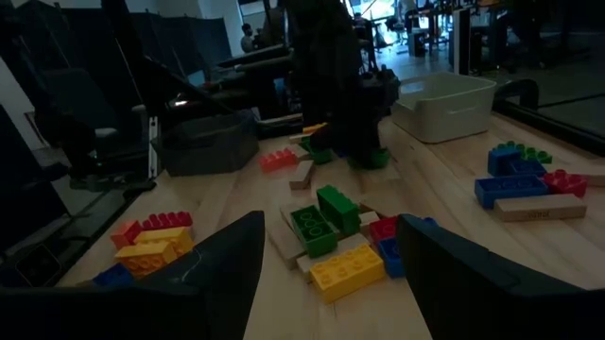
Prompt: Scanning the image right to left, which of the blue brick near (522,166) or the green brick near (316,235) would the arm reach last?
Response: The green brick

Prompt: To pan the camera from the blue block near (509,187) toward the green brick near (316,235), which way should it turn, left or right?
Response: Left

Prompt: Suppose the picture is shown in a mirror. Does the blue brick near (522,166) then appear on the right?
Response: No

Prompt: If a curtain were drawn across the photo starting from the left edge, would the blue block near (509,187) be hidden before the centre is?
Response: No

